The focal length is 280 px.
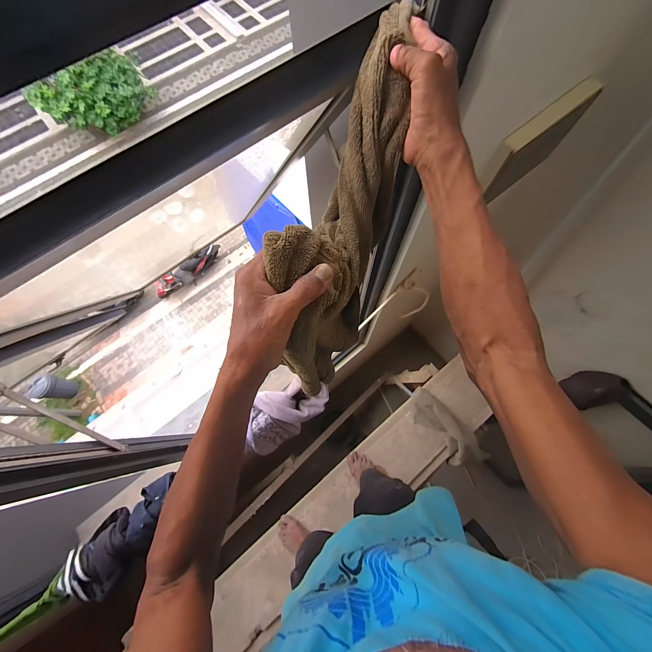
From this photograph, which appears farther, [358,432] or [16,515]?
[358,432]

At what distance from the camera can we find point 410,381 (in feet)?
4.95

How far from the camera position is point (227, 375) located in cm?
24.3

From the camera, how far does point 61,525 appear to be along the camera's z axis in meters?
1.37

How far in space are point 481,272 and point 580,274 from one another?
104.1 cm

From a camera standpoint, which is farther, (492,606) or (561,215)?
(561,215)

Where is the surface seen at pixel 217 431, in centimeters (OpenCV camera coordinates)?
(-9.9, 9.5, 25.6)

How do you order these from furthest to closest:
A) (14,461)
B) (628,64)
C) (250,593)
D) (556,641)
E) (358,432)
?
(358,432) → (250,593) → (628,64) → (14,461) → (556,641)

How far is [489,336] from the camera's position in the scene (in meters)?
0.29

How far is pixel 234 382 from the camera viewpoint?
0.798 feet

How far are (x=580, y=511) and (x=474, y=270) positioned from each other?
0.21m

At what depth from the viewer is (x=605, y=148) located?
675 mm

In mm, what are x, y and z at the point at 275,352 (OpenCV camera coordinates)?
(-46, 23, 254)

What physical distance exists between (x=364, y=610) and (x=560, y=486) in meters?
0.21

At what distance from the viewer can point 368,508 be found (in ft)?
1.97

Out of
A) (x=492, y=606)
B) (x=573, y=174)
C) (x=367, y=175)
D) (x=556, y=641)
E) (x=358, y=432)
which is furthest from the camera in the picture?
(x=358, y=432)

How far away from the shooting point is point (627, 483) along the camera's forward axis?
0.619ft

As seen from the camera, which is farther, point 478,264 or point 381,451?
point 381,451

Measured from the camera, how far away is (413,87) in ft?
0.91

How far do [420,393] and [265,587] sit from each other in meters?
0.94

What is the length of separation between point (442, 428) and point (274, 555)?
0.83 metres

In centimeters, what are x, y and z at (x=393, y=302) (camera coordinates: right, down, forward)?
(48.8, -16.7, 204.0)

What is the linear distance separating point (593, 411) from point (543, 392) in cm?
148.9
